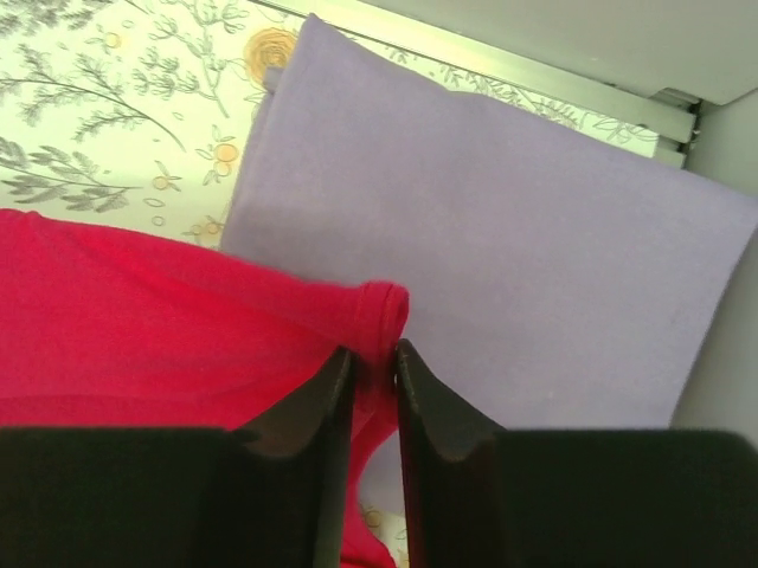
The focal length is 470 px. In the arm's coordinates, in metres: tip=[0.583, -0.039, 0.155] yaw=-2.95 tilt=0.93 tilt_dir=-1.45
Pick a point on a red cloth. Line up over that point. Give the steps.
Red cloth: at (130, 328)
Going straight down, the gripper lands at: (375, 348)
Error right in the image ≈ -0.105 m
Error up in the image ≈ 0.005 m
Image right, in the arm's axes = (cos(yaw), sin(yaw)) = (cos(-2.95), sin(-2.95)) = (-0.982, -0.190)
Image up, in the arm's axes = (-sin(yaw), cos(yaw)) = (0.190, -0.982)
Move = error right × image right + error up × image up = -0.105 × (-0.982, -0.190) + 0.005 × (0.190, -0.982) = (0.104, 0.015) m
Goal = tip + move = (0.583, -0.039) + (0.104, 0.015) = (0.687, -0.024) m
Distance to move = √(0.104² + 0.015²) = 0.105 m
Lined up to begin with (within 0.02 m)? 0.105 ≥ 0.02, so no
